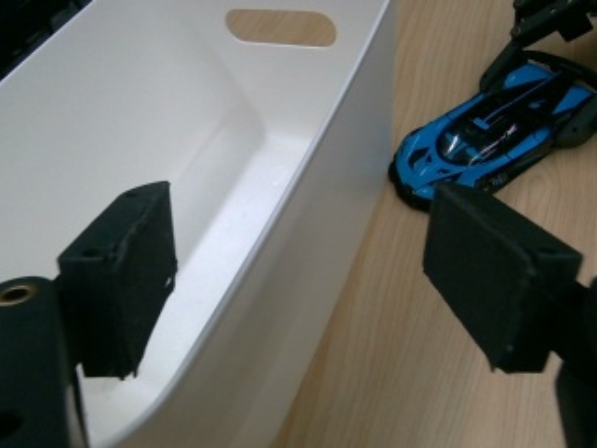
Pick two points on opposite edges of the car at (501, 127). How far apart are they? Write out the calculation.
Actual size ≈ 15.7 cm
Edges: (403, 197), (587, 67)
Size in the image = √((587 − 403)² + (197 − 67)²) = 225 px
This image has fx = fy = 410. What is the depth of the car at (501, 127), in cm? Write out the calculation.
Distance from the camera = focal length × actual size / size in the image = 410 × 15.7 / 225 = 28.6 cm
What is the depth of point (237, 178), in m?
0.336
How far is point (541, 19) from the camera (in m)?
0.283
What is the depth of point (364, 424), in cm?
21.8
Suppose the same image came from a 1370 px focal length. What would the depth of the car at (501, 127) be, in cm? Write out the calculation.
Distance from the camera = focal length × actual size / size in the image = 1370 × 15.7 / 225 = 95.6 cm
